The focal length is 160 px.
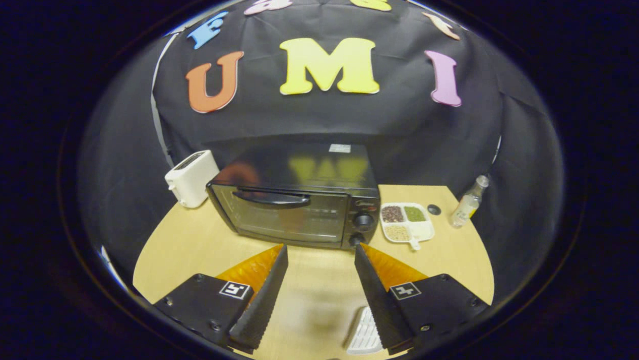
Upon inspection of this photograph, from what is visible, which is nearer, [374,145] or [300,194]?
[300,194]

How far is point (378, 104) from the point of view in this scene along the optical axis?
0.501 meters

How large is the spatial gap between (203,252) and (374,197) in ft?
1.511

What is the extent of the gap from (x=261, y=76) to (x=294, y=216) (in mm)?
580

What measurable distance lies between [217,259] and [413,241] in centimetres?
50.7

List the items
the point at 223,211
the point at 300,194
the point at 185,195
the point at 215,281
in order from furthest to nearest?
the point at 185,195, the point at 223,211, the point at 300,194, the point at 215,281

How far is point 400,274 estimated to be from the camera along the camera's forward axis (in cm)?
8.3

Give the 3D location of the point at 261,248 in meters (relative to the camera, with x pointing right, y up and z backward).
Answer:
(-0.147, -0.198, -0.361)

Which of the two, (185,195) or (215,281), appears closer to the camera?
(215,281)

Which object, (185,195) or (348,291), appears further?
(185,195)

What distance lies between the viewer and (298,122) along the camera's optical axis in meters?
0.562

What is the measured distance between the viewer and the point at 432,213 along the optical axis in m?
0.413

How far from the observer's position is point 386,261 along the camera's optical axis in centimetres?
10.5

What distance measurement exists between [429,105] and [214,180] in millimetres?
744

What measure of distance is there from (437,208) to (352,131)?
16.99 inches

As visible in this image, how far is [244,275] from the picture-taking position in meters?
0.085

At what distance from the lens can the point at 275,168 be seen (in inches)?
12.33

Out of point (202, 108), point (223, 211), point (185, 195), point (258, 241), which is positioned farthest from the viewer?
point (202, 108)

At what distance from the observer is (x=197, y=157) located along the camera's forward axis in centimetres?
49.8

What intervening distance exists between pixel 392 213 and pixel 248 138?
608 mm

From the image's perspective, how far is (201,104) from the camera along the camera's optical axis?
0.498 m

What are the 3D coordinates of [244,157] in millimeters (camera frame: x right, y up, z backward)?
(-189, 64, -377)

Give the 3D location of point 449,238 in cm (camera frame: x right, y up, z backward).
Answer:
(37.1, -18.9, -32.5)
